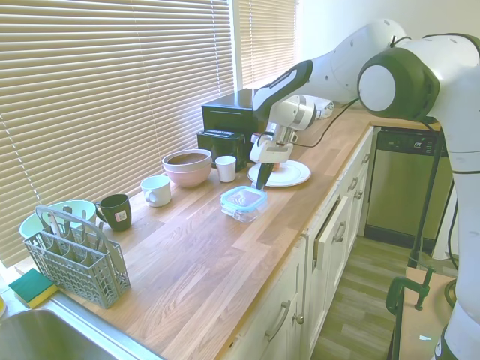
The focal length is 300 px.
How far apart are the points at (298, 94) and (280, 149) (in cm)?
31.1
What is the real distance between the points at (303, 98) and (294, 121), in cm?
6.8
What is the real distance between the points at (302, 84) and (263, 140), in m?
0.26
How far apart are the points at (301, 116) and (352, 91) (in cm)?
21.8
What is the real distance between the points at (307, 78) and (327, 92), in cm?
5.2
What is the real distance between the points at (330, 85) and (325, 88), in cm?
1.3
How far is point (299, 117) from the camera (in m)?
0.80
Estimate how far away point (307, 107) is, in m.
0.80
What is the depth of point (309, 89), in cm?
63.8
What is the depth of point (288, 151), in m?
1.00
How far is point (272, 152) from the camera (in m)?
0.93
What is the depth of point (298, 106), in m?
0.79
